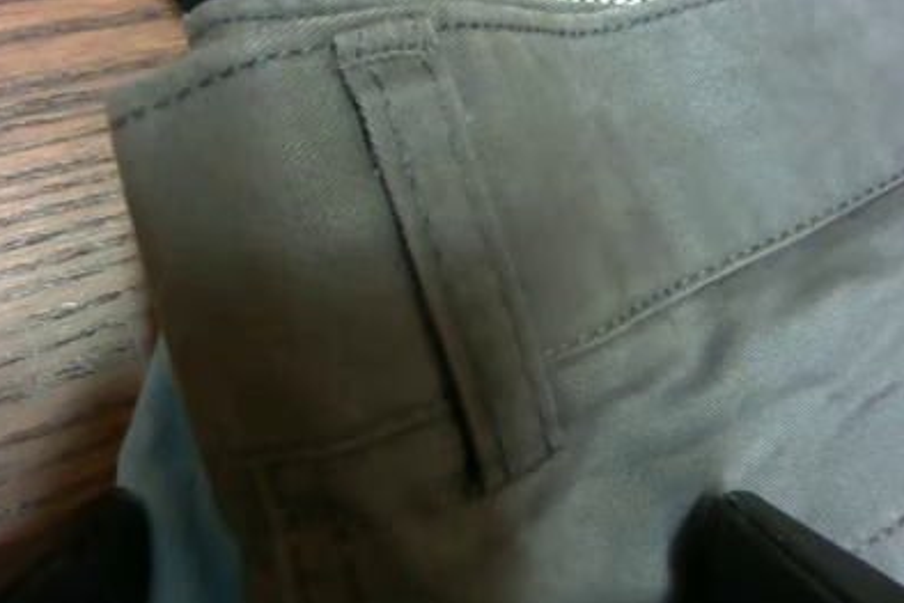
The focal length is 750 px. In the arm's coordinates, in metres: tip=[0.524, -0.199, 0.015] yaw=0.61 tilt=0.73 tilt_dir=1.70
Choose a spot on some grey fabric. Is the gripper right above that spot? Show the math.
Grey fabric: pixel (599, 262)
Spot straight below the gripper: (420, 531)
Error right in the picture ≈ 0.014 m
Error up in the picture ≈ 0.032 m
Picture right, in the arm's axes = (cos(yaw), sin(yaw)) = (cos(0.61), sin(0.61)) = (0.820, 0.573)
Picture up, in the arm's axes = (-sin(yaw), cos(yaw)) = (-0.573, 0.820)
Move = error right * picture right + error up * picture up = 0.014 * (0.820, 0.573) + 0.032 * (-0.573, 0.820) = (-0.007, 0.034) m
New position = tip + move = (0.524, -0.199) + (-0.007, 0.034) = (0.517, -0.165) m
Length of the move = sqrt((-0.007)^2 + 0.034^2) = 0.035 m
Lined up (within 0.02 m)? 0.035 >= 0.02, so no
